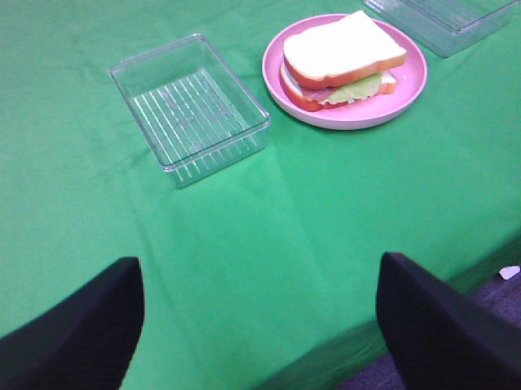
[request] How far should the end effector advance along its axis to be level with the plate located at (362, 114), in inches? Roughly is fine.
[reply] 16 inches
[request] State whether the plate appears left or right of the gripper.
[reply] right
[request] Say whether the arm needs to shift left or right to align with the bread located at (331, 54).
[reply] right
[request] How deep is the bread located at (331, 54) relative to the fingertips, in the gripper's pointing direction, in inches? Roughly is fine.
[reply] 16 inches
